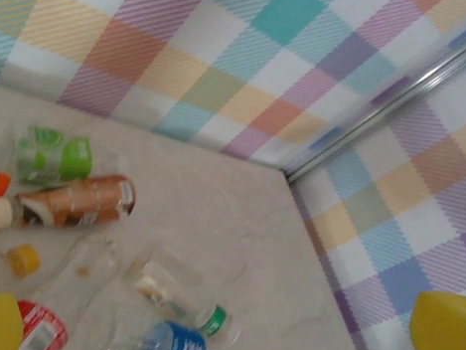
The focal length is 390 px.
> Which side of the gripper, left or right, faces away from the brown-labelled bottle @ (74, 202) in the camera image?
right
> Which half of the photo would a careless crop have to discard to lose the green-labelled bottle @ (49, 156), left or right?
left
